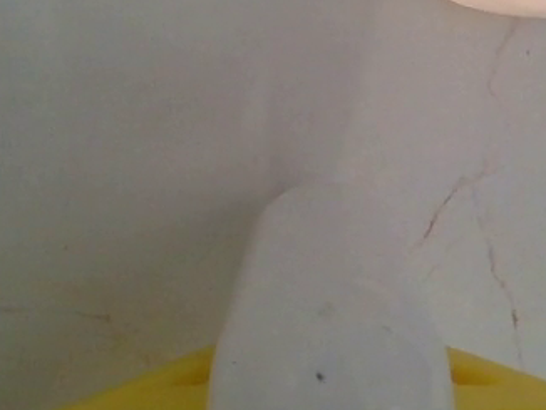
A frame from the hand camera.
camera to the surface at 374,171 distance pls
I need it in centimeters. Around 11.7 cm
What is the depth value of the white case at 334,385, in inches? Around 2.2 in
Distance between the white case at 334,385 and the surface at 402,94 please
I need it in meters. Around 0.073 m
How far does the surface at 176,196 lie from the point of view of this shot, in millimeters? Around 98 mm
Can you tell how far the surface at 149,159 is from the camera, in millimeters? Around 95 mm
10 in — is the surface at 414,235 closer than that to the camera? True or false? True
